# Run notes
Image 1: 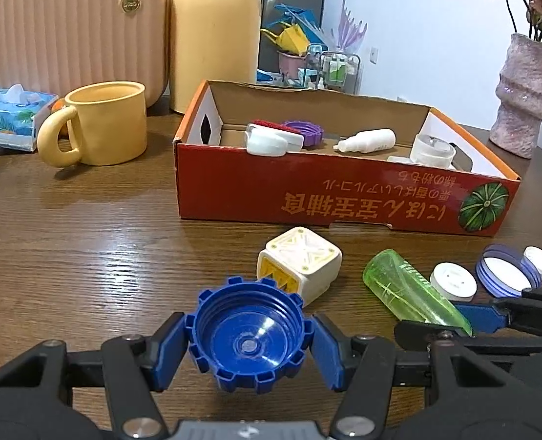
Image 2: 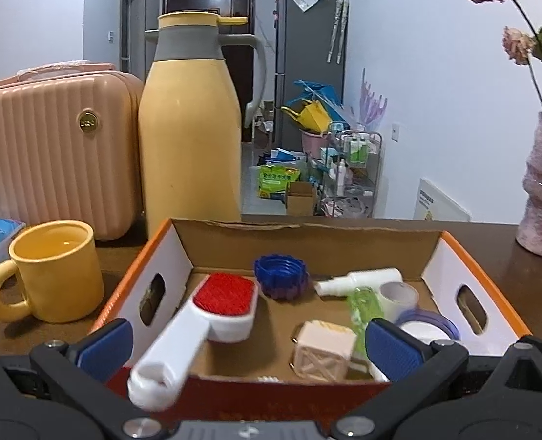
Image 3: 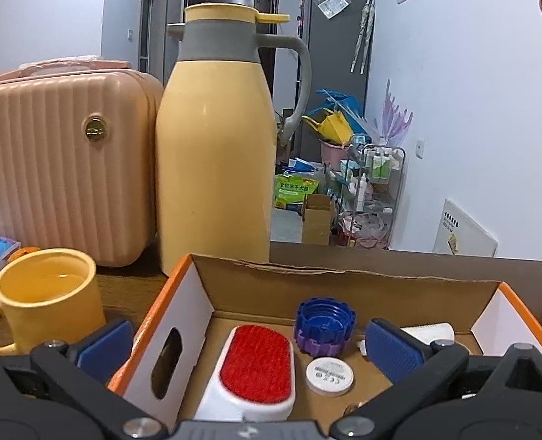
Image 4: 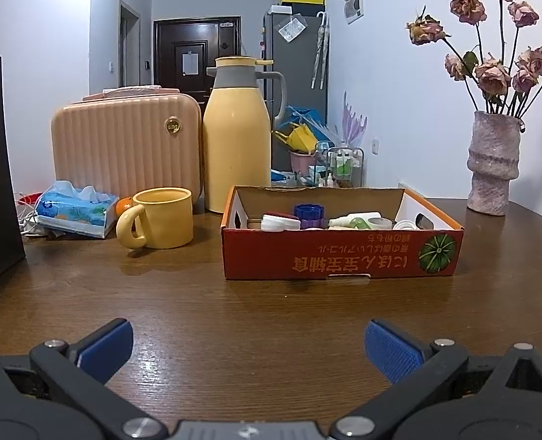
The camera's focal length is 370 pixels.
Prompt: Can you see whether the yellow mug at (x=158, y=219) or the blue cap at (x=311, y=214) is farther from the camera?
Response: the blue cap

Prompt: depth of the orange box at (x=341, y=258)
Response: 45.2 cm

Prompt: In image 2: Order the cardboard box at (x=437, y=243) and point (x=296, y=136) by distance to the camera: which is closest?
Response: the cardboard box at (x=437, y=243)

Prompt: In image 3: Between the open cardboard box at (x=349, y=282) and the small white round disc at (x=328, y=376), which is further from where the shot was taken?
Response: the open cardboard box

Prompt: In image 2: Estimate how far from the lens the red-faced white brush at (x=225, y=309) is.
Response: 26.6 cm

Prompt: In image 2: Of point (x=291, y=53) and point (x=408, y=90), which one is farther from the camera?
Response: point (x=291, y=53)

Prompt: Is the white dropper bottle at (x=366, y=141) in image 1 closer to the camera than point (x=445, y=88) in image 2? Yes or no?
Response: yes

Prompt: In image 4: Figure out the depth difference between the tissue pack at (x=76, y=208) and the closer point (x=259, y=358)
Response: 23.8 cm

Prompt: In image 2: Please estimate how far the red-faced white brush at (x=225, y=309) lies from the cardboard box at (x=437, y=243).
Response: 27.6 cm

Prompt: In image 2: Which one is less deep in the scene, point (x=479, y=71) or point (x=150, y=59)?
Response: point (x=479, y=71)

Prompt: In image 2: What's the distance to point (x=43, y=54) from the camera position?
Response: 213.0 cm

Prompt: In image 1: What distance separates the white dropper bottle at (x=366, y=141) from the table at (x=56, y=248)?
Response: 37.4 cm

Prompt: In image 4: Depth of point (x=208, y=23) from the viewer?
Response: 427.2 cm

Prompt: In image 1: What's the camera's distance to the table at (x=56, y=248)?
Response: 25.6 cm

